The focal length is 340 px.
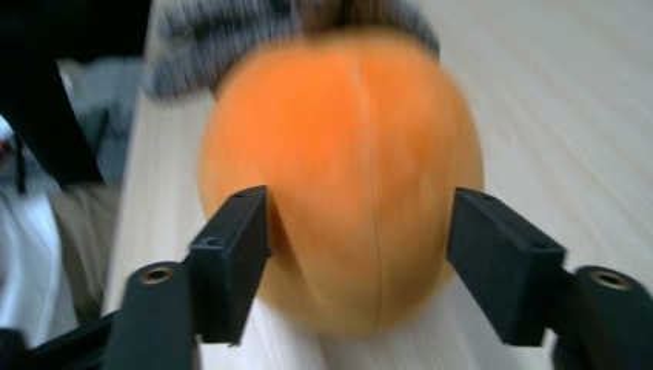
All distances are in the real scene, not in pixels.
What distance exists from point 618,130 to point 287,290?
0.25m

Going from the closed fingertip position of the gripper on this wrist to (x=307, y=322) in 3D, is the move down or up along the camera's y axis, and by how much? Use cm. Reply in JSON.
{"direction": "down", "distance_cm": 4.1}

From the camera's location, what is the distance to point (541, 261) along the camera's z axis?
0.07 metres

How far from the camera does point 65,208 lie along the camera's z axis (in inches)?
11.85

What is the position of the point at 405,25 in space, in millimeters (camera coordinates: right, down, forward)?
(38, -77, 161)

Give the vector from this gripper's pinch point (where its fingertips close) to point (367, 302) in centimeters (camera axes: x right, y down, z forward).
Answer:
(0.5, 3.4, 0.4)

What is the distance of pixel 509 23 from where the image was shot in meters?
0.32

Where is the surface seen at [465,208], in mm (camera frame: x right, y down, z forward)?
(37, 6, 89)

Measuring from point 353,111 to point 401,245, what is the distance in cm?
4.5

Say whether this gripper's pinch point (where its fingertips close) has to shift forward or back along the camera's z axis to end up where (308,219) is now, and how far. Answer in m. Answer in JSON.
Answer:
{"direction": "back", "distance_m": 0.020}

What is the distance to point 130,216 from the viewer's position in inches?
8.14

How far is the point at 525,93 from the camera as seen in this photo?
0.834 feet

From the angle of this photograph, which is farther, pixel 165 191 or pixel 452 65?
pixel 452 65

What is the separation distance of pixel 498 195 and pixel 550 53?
6.73 inches

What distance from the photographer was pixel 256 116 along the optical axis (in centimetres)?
10.0

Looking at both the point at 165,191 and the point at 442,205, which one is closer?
the point at 442,205

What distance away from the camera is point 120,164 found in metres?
1.17

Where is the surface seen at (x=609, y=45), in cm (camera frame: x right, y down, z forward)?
(24.3, -12.0, 28.6)

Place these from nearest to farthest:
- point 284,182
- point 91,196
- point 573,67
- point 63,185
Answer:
point 284,182 < point 573,67 < point 91,196 < point 63,185

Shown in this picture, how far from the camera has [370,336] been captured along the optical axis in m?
0.16

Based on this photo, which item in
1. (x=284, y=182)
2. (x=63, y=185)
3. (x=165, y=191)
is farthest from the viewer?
(x=63, y=185)

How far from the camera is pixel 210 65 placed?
152mm

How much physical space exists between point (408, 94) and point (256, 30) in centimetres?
8.5

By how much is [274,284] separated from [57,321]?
239 mm

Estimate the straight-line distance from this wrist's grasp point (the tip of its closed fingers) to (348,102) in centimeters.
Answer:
3.4

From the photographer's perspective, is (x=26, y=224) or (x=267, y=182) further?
(x=26, y=224)

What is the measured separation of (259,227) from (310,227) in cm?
1.4
